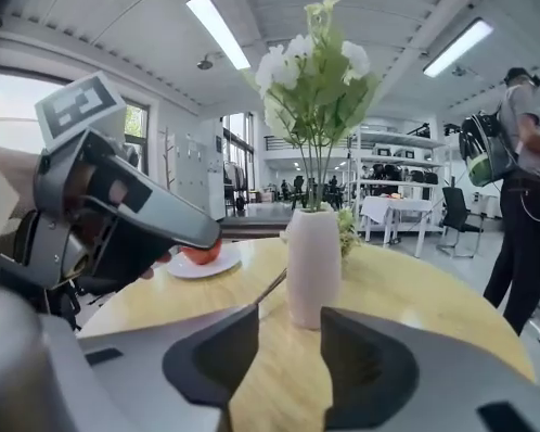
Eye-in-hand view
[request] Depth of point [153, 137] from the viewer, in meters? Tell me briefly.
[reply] From the viewpoint of this photo, point [153, 137] is 2.394m away.
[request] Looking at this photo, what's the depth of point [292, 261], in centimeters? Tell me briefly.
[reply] Point [292, 261] sits 14.7cm from the camera.
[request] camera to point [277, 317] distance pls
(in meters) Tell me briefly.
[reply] The distance between the lens and point [277, 317] is 0.180m.
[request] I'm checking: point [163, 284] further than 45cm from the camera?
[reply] Nope
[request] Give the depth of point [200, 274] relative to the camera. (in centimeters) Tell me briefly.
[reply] Along the camera's viewing axis, point [200, 274] is 27.4cm out.
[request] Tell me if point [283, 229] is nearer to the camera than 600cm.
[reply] Yep
